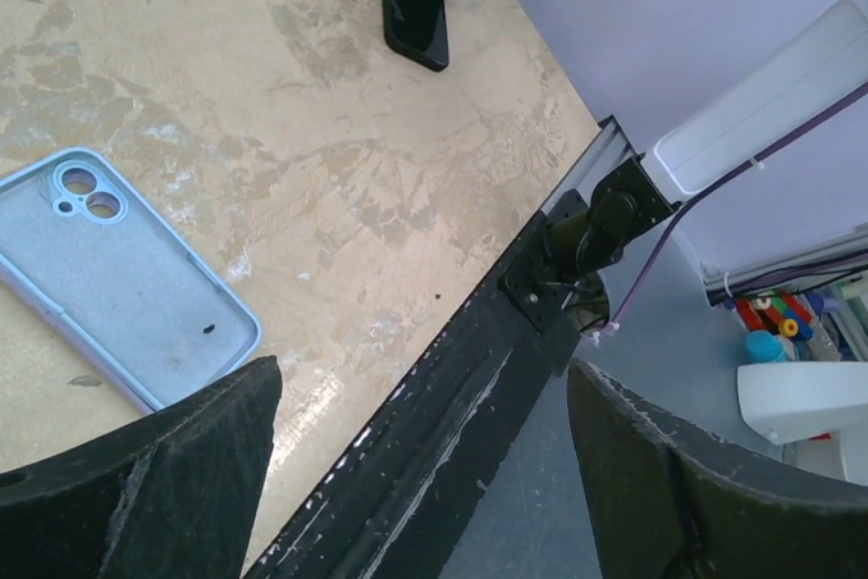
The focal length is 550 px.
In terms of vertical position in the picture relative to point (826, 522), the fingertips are further up.
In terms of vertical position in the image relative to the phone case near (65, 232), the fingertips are further down.
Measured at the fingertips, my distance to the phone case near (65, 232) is 25.0 cm.
